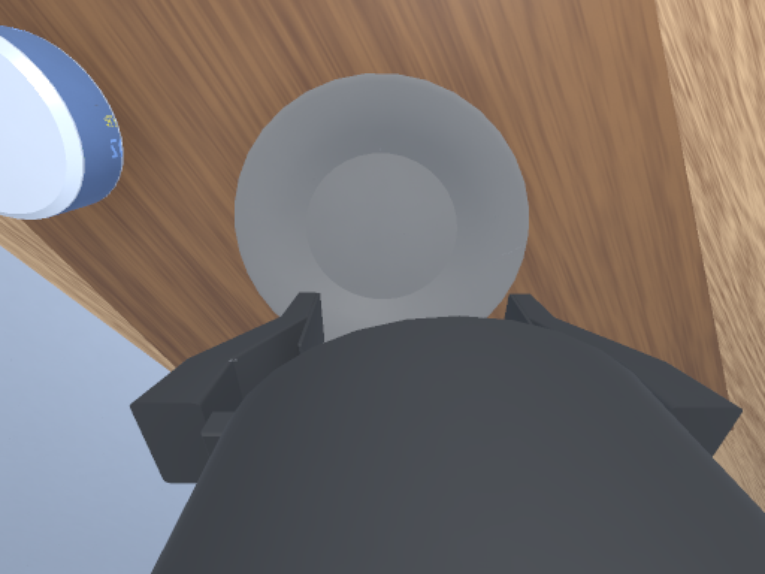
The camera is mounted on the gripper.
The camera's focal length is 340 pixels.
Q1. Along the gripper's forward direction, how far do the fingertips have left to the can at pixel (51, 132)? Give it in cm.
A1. 6.3 centimetres

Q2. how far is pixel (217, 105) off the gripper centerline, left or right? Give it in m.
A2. Left: 0.097 metres

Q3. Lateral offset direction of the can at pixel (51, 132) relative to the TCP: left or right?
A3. Left

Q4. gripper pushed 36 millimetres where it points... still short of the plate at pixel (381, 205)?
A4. Yes

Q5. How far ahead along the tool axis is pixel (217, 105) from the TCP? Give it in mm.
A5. 96 millimetres

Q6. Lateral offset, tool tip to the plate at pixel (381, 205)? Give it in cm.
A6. Left: 1.2 centimetres

